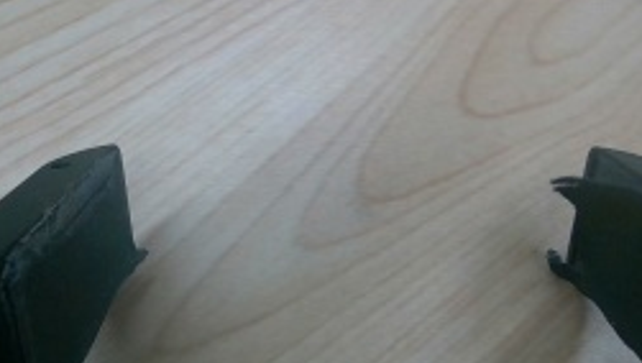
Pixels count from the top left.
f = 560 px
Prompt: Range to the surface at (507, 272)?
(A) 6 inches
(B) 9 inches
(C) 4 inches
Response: C

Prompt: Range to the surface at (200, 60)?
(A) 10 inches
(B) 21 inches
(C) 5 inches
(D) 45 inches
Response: C

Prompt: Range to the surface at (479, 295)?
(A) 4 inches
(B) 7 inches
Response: A

